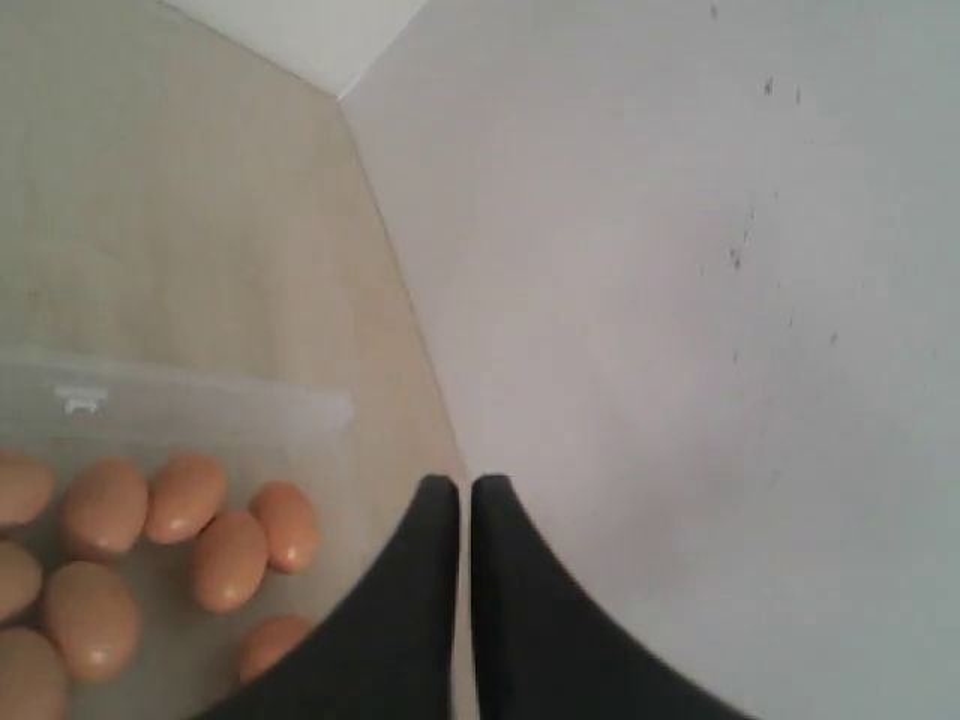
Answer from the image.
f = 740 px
Robot, how far forward along the gripper's pointing direction is the brown egg near (92, 614) from your fingertips in inches? Digits only.
7.6

For alignment with the brown egg near (92, 614), what lateral step should the arm take in inches? Digits only. Positive means right.
-7.3

